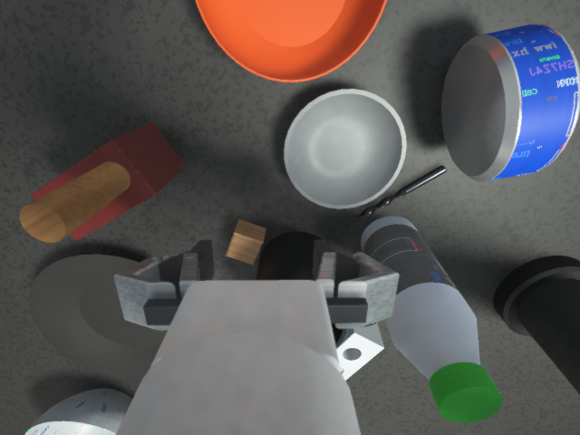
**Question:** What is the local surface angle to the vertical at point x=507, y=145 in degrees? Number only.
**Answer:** 43

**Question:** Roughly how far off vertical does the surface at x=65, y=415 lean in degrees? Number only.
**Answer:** 6

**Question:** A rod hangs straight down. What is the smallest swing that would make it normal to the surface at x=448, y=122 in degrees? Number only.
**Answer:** 90

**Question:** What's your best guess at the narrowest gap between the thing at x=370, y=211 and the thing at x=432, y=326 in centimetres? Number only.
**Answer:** 1

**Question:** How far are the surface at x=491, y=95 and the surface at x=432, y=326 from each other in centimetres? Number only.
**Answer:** 13

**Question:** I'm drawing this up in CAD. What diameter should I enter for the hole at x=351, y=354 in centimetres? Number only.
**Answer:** 2

